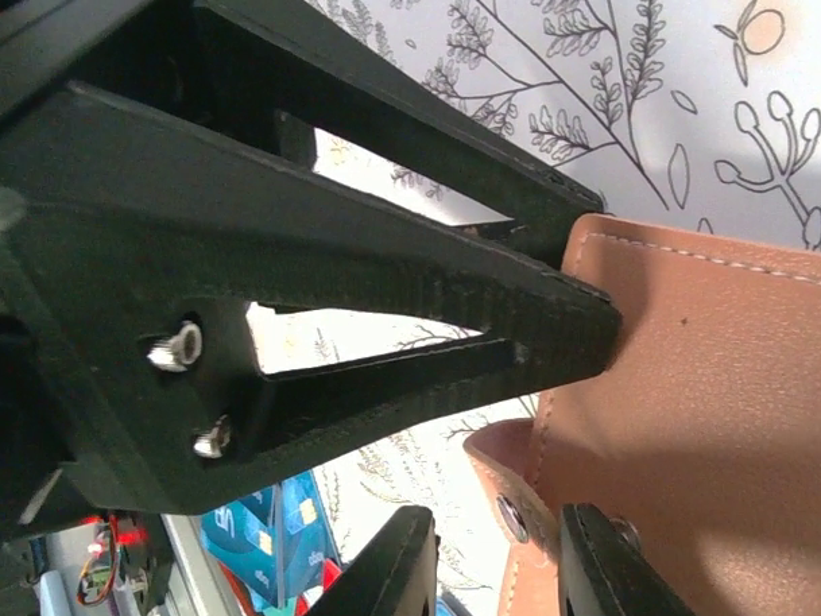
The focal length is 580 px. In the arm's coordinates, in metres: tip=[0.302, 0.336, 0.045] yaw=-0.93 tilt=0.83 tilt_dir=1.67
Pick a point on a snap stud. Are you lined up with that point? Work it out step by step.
Snap stud: at (511, 515)
Where the gripper would land if lowered straight down: (538, 519)
Gap right in the picture ≈ -0.008 m
Gap up in the picture ≈ -0.001 m
Picture right, in the arm's axes = (cos(yaw), sin(yaw)) = (cos(-0.93), sin(-0.93)) = (0.598, -0.802)
Picture up, in the arm's axes = (-sin(yaw), cos(yaw)) = (0.802, 0.598)
Move = gap right · picture right + gap up · picture up = -0.008 · (0.598, -0.802) + (-0.001) · (0.802, 0.598) = (-0.006, 0.006) m
Goal = tip + move = (0.302, 0.336) + (-0.006, 0.006) = (0.296, 0.342) m
Distance to move = √((-0.006)² + 0.006²) = 0.008 m
Lined up (within 0.02 m)? 0.008 < 0.02, so yes
